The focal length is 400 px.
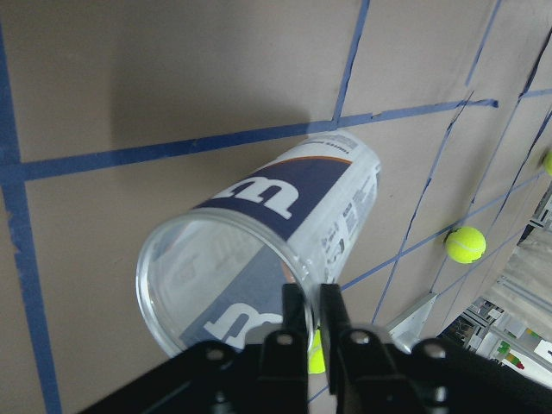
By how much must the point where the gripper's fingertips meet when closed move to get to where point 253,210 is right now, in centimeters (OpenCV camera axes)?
(-2.3, -3.7, 0.0)

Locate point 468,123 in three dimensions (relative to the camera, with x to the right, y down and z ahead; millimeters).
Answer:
(259, -114, 562)

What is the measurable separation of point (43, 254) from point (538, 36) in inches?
26.83

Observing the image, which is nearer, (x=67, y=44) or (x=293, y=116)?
(x=67, y=44)

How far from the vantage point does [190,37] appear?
0.221 metres

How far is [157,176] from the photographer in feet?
0.823

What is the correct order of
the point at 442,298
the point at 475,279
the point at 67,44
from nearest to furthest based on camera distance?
the point at 67,44, the point at 442,298, the point at 475,279

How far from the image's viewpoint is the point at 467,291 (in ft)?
3.830

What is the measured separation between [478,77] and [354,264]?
284 millimetres

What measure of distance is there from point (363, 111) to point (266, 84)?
12.7cm

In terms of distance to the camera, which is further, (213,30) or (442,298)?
(442,298)

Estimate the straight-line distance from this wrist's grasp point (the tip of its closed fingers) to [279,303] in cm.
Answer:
4.6

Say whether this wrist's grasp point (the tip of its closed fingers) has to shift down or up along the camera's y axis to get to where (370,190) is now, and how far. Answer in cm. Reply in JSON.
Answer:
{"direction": "up", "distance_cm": 4.8}

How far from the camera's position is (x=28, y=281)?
8.87 inches

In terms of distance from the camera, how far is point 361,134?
387 mm

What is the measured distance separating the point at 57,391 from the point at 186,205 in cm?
15.8

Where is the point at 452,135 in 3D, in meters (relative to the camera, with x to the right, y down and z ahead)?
(0.228, -0.094, 0.542)

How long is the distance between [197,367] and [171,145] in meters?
0.173

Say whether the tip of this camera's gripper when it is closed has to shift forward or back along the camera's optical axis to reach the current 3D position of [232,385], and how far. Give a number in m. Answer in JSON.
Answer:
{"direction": "back", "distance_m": 0.055}

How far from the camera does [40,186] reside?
0.205 m

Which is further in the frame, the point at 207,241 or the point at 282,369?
the point at 207,241

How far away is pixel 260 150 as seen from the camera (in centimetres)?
30.2

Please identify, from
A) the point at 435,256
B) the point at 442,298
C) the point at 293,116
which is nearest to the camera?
the point at 293,116

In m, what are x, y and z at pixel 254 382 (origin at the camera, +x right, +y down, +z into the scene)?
(-0.006, 0.037, 0.085)

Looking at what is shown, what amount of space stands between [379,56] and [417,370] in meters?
0.302

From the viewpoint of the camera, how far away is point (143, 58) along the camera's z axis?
0.209 meters

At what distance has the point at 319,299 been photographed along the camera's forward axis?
0.496 ft
